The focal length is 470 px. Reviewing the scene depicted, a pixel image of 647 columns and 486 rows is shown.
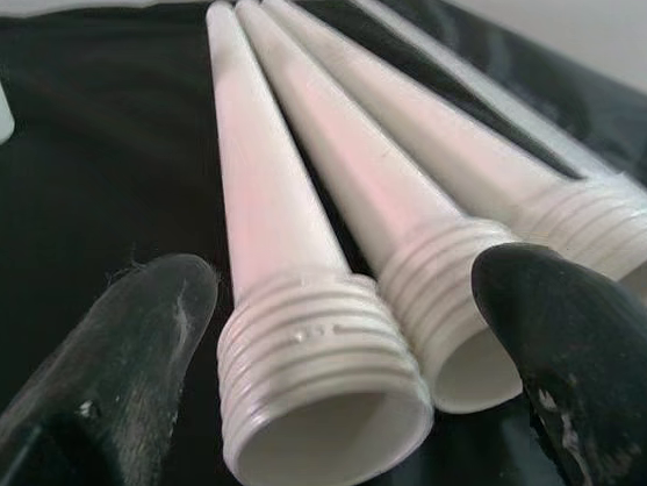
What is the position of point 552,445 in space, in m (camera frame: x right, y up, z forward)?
(0.035, -0.031, 0.074)

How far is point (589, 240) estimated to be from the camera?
0.393ft

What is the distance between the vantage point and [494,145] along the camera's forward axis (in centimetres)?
16.8

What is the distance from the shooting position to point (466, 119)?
189 millimetres

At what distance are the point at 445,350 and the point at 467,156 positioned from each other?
8.2 centimetres

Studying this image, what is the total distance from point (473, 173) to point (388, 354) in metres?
0.083

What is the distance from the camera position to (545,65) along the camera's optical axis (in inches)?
14.44

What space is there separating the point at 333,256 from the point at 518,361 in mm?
54

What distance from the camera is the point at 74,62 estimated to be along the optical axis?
297mm

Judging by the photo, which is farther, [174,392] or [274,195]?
[274,195]

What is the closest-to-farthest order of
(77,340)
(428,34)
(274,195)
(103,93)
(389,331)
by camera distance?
(77,340), (389,331), (274,195), (103,93), (428,34)

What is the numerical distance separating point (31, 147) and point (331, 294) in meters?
0.207

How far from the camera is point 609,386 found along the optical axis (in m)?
0.064

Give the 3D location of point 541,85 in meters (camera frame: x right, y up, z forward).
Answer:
(0.153, 0.111, 0.328)

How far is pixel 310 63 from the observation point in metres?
0.241

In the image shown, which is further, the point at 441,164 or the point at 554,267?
the point at 441,164

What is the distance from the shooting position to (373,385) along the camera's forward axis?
0.099 m

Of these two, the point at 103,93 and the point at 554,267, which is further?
the point at 103,93

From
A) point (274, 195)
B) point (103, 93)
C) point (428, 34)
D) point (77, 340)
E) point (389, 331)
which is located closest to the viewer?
point (77, 340)

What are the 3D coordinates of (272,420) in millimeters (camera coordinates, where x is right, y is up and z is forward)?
(-10, -35, 94)

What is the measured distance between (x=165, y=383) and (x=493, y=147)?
0.140 meters

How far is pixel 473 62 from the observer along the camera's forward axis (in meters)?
0.352

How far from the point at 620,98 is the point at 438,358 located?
0.296m
